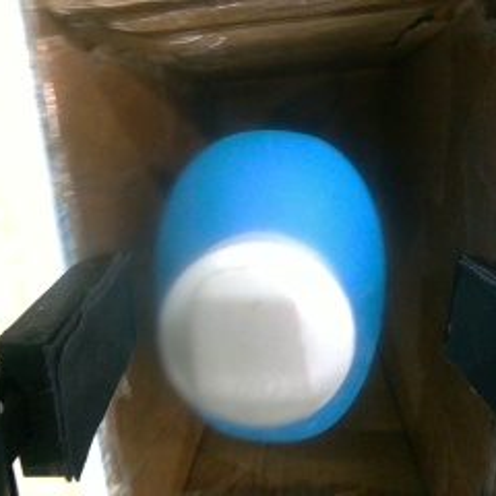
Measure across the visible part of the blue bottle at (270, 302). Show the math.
True size ≈ 6.2 cm
Endpoints: (270, 131), (270, 441)
Size in pixels = 441 - 131 = 310 px
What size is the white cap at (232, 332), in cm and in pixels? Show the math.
True size ≈ 3.2 cm
Endpoints: (160, 332), (354, 332)
Size in pixels = 354 - 160 = 194 px
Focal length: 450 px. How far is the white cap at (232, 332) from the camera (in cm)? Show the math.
Distance = focal length × true size / size in pixels = 450 × 3.2 / 194 = 7.4 cm
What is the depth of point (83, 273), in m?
0.084
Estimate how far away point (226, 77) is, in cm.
21.6
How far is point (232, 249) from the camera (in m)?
0.071
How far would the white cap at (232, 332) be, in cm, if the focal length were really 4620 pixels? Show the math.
Distance = focal length × true size / size in pixels = 4620 × 3.2 / 194 = 76.2 cm
